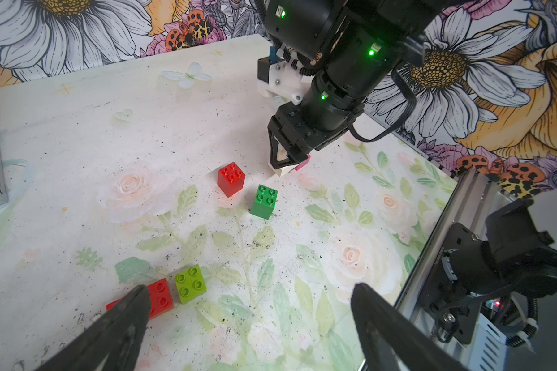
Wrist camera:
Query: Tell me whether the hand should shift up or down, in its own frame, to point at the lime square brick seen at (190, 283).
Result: Down.
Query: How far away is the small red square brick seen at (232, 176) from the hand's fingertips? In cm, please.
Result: Around 23.6cm.
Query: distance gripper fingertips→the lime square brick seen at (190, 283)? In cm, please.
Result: Around 18.4cm.
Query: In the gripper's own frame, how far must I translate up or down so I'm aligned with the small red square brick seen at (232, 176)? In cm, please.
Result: 5.5cm down.
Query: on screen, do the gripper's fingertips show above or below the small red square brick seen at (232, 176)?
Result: Below.
